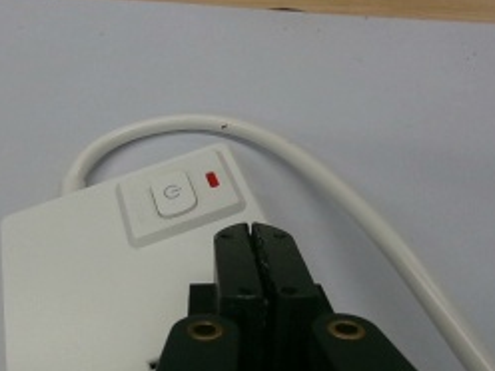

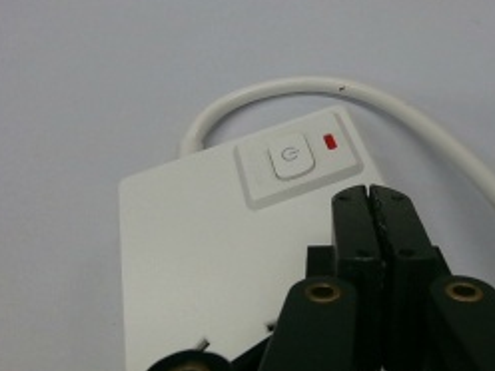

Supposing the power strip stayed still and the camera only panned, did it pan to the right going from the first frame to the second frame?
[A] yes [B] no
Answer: [B] no
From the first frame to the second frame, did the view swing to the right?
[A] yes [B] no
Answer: [B] no
